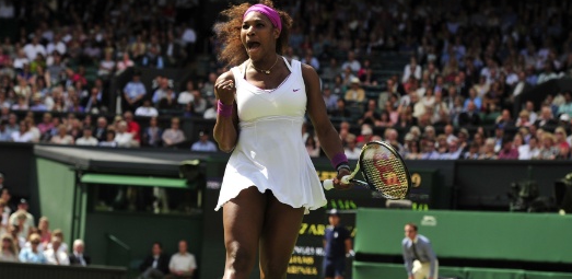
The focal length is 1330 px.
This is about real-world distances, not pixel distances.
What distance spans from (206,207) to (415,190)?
12.6ft

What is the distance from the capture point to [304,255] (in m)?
22.7

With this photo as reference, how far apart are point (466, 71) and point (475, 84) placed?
0.62m

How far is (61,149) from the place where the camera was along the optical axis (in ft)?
83.6

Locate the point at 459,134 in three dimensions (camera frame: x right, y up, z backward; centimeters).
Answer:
(312, 10, -2401)

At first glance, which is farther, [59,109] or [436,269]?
[59,109]

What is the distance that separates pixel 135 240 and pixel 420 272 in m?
8.14

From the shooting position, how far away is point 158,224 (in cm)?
2478

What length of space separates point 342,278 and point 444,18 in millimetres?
12767

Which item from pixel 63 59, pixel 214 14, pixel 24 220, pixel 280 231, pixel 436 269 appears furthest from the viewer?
pixel 214 14

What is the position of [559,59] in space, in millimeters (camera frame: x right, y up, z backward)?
(5892, 1720, -28832)

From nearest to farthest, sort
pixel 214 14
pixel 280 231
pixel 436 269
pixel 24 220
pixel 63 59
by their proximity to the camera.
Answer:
pixel 280 231
pixel 436 269
pixel 24 220
pixel 63 59
pixel 214 14

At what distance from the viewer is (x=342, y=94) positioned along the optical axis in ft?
90.9

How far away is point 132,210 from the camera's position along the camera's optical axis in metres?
25.0

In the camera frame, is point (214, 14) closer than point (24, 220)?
No

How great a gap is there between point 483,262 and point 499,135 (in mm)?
5873

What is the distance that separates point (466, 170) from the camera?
23316 mm

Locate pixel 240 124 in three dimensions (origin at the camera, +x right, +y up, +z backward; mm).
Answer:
(-265, 88, -7682)

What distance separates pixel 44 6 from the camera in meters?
33.1

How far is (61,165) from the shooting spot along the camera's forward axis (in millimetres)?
25216

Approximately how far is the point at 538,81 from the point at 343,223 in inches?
294

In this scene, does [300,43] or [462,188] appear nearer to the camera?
[462,188]

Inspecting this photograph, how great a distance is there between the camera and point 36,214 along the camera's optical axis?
2650 cm
